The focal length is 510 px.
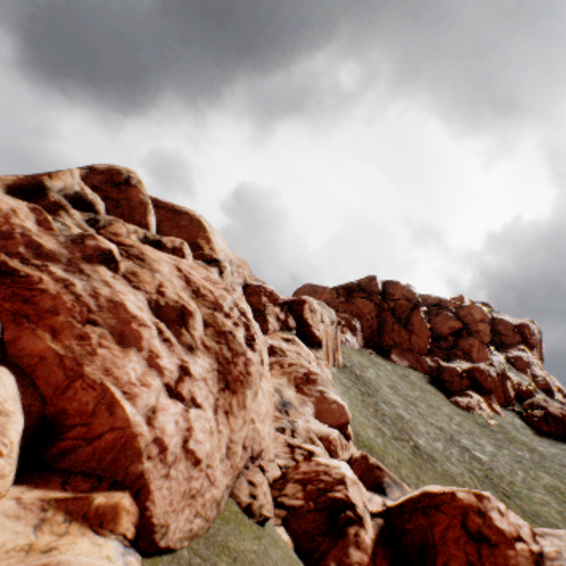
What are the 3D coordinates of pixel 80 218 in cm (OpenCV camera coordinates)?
(-505, -155, 1371)

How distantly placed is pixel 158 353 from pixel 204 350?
142 cm

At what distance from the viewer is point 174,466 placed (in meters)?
9.96

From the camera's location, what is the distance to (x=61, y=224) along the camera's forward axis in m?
12.9

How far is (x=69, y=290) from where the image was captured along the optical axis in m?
11.2

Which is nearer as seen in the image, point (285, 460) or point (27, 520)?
point (27, 520)

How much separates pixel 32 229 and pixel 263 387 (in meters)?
9.99

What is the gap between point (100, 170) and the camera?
1679 centimetres

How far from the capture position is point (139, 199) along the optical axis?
55.8 ft

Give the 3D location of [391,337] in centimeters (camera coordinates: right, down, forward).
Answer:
(1438, 739, 6476)

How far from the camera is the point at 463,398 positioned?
58237mm

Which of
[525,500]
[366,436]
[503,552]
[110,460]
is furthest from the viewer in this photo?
[525,500]

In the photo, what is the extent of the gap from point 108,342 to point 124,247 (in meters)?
3.96

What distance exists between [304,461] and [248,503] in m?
4.34

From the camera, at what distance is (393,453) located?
111 feet

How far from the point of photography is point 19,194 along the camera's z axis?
1309 cm

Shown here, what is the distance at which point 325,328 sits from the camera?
147ft

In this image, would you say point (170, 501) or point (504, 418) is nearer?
point (170, 501)

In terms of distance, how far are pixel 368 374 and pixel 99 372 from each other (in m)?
42.7

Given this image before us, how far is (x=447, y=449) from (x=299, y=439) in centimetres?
2471

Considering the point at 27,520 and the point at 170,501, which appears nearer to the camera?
the point at 27,520

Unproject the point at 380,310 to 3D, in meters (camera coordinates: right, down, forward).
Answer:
(13.11, 3.93, 65.95)

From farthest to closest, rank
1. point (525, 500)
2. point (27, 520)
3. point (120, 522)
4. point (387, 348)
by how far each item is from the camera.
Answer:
point (387, 348) → point (525, 500) → point (120, 522) → point (27, 520)
